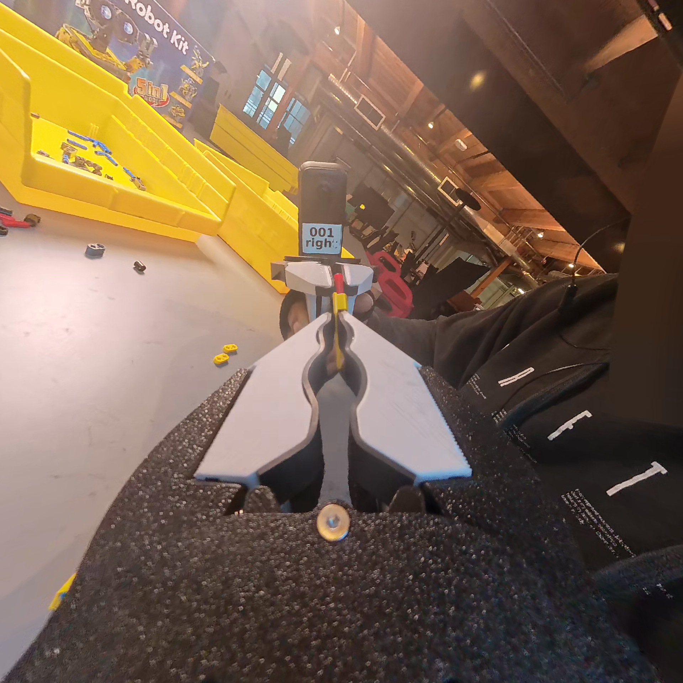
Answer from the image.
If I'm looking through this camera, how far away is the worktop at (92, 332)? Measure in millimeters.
About 206 mm.
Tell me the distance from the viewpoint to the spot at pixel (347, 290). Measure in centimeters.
About 16.0 cm.
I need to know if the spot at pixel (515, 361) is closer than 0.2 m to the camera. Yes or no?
No.
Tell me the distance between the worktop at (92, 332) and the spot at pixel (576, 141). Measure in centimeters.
About 445.1 cm.
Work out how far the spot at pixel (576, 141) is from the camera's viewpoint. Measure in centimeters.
About 305.0 cm.
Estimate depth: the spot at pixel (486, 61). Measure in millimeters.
About 2977 mm.
